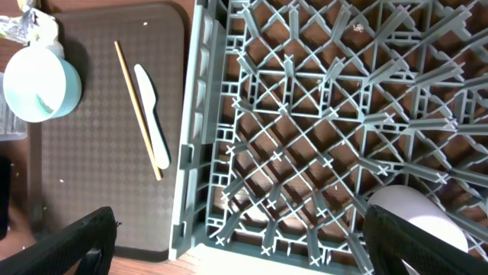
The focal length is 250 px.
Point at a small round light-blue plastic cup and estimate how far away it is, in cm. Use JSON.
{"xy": [41, 79], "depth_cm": 42.6}
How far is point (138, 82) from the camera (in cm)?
40.6
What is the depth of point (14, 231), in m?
0.475
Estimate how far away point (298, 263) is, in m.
0.342
